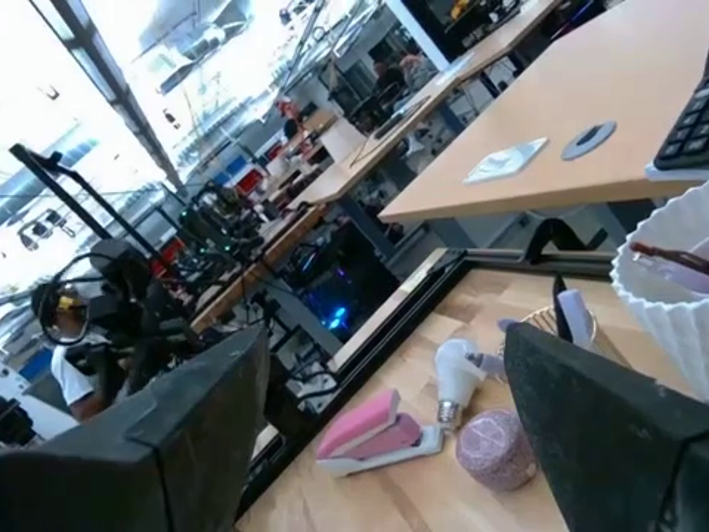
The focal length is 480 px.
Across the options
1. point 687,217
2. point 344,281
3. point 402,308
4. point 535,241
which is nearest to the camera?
point 687,217

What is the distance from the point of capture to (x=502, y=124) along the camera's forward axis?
1.017 metres

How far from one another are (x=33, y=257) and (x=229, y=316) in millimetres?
3419

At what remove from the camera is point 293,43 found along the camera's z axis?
495.5 centimetres

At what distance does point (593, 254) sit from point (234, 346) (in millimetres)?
525

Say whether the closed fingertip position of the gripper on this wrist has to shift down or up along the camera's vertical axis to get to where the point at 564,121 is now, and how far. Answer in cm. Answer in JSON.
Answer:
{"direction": "up", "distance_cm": 24.3}

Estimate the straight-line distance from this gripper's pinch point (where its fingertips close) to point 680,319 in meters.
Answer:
0.211

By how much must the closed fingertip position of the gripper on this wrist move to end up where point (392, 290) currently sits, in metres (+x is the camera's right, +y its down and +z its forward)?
(0.213, 0.126, 2.737)

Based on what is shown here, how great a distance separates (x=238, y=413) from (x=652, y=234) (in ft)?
1.041

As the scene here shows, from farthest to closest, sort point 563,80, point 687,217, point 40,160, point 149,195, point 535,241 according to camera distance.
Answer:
point 149,195 → point 40,160 → point 563,80 → point 535,241 → point 687,217

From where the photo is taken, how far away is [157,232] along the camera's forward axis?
4.691m

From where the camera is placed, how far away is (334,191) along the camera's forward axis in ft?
6.477

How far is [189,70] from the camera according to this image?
15.333 ft

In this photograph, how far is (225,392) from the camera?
7.3 centimetres

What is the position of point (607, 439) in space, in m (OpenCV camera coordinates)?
(0.039, 0.027, 0.074)

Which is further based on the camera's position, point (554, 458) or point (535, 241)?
point (535, 241)

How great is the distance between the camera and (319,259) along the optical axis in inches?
107.77

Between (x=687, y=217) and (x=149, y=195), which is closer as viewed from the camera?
(x=687, y=217)

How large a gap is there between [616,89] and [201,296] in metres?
2.011

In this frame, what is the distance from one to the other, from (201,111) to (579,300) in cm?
498.9

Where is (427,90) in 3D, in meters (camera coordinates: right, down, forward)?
(0.392, -0.942, 2.562)

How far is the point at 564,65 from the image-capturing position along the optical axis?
1.016 meters

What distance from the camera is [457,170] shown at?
39.26 inches

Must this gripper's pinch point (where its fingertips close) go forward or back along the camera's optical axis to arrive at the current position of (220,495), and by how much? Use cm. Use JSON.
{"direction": "back", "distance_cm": 3.6}

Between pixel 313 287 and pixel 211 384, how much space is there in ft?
8.267

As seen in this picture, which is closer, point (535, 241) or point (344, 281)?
point (535, 241)

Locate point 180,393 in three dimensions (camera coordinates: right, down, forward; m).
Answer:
(-0.025, 0.019, 0.069)
